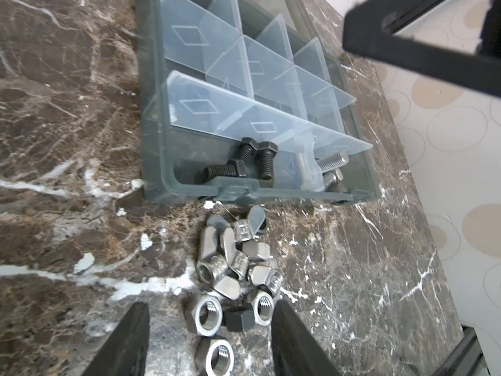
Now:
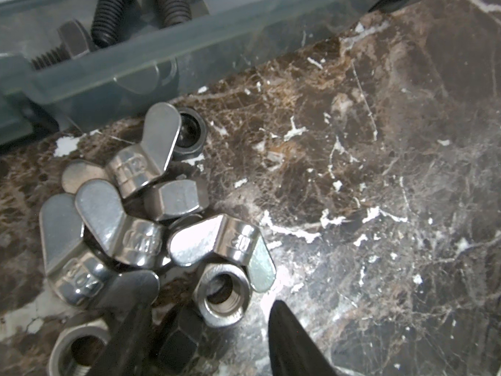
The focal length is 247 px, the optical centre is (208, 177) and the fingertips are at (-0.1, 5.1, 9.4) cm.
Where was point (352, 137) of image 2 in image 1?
[314, 256]
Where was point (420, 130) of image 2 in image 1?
[340, 266]
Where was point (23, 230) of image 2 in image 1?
[184, 237]
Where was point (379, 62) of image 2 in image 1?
[327, 225]
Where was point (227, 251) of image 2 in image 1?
[270, 287]
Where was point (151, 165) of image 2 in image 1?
[250, 232]
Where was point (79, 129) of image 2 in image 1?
[221, 201]
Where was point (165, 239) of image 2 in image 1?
[249, 268]
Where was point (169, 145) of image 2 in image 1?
[257, 225]
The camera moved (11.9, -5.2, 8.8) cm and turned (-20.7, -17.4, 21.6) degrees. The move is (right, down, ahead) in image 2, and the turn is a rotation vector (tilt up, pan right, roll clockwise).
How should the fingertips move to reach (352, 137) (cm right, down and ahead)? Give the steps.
In image 1: (314, 256)
Lens distortion: small
With the camera's turn undone = (314, 256) rotated by (20.7, 17.4, -21.6) degrees = (425, 104)
Disparity in x = 425 - 352 = 73 px
Pixels from centre = 425 - 208 = 217 px
Depth = (focal length * move right - pixels from centre * move ahead) / disparity = (247 * 11.9 - 217 * 8.8) / 73 = (2939.3 - 1909.6) / 73 = 1029.7 / 73 = 14.1 cm
Right of the camera ≈ 8.2 cm
Down from the camera ≈ -2.1 cm
From the fingertips = (right, down, depth) - fingertips = (8.2, -2.1, 14.1) - (-0.1, 5.1, 9.4) = (8.3, -7.2, 4.7) cm
Would the fingertips close on that exact spot? no
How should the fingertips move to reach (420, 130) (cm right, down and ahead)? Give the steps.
In image 1: (340, 266)
Lens distortion: small
With the camera's turn undone = (340, 266) rotated by (20.7, 17.4, -21.6) degrees = (465, 102)
Disparity in x = 465 - 420 = 45 px
Pixels from centre = 465 - 208 = 257 px
Depth = (focal length * move right - pixels from centre * move ahead) / disparity = (247 * 11.9 - 257 * 8.8) / 45 = (2939.3 - 2261.6) / 45 = 677.7 / 45 = 15.1 cm
Right of the camera ≈ 13.0 cm
Down from the camera ≈ -2.7 cm
From the fingertips = (right, down, depth) - fingertips = (13.0, -2.7, 15.1) - (-0.1, 5.1, 9.4) = (13.1, -7.8, 5.7) cm
Would the fingertips close on that exact spot? no
